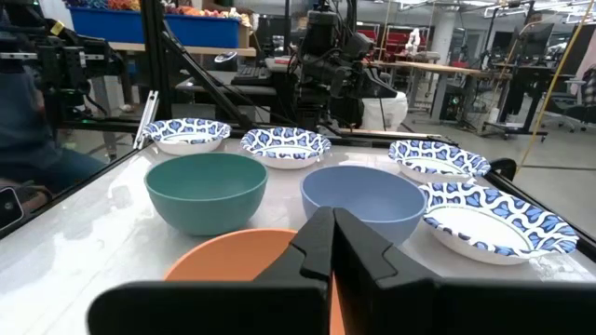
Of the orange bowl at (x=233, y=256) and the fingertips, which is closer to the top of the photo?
the fingertips

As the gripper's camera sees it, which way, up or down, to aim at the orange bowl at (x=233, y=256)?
down

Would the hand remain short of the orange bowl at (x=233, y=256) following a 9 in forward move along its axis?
nope

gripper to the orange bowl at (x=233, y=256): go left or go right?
left

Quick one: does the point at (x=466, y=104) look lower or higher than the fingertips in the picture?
higher

